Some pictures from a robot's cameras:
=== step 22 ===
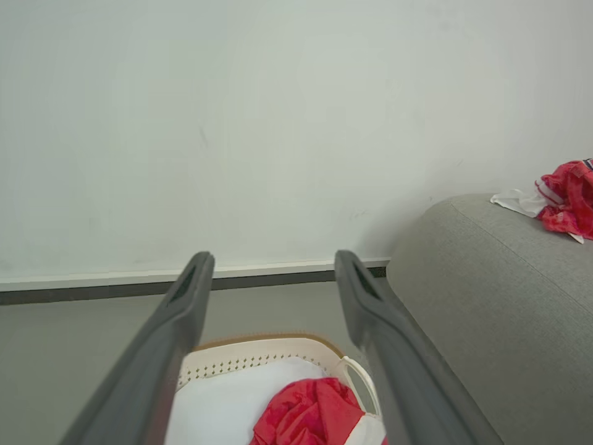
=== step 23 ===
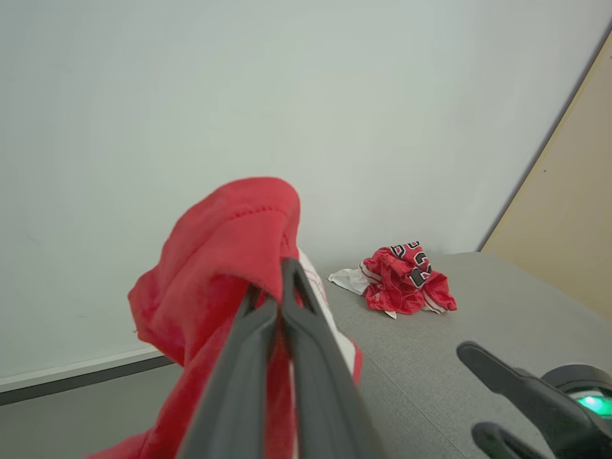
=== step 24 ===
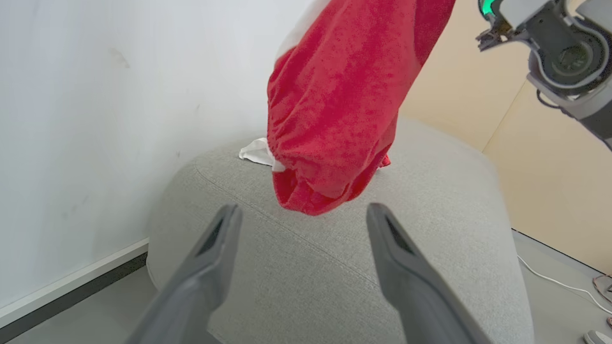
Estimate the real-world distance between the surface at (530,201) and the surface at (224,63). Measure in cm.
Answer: I'd say 153 centimetres.
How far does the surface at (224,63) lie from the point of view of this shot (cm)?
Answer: The camera is 62 centimetres from the surface at (224,63).
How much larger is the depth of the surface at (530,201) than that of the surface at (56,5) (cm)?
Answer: 114 centimetres, approximately.
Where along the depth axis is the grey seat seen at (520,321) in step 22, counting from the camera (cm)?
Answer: I'd say 45 centimetres.
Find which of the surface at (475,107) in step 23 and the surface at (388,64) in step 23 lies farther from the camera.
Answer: The surface at (475,107) in step 23 is further away.
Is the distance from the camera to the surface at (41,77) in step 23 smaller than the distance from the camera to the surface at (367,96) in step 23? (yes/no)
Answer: Yes
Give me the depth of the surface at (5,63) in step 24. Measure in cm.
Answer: 31 centimetres.
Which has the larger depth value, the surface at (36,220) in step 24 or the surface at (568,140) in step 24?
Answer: The more distant is the surface at (568,140) in step 24.
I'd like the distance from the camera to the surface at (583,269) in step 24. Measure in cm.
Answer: 142 centimetres from the camera.
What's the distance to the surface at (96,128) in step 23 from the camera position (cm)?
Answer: The camera is 42 centimetres from the surface at (96,128) in step 23.
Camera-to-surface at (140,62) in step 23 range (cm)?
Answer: The depth is 42 centimetres.
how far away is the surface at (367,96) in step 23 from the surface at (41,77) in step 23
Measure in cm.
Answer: approx 61 centimetres
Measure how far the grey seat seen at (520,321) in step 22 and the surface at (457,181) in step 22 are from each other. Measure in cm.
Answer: I'd say 42 centimetres.
